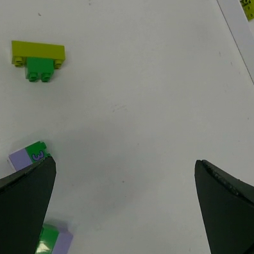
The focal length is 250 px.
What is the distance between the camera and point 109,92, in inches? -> Maybe 15.4 in.
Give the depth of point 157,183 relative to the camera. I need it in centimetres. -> I'd say 41.3 cm.
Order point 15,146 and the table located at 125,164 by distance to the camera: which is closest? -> It looks like point 15,146 is nearer.
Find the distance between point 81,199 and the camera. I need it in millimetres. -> Roughly 354 mm.
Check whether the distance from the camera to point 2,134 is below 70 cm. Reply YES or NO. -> YES
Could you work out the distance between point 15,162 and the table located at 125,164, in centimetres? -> Estimated: 16.1 cm.
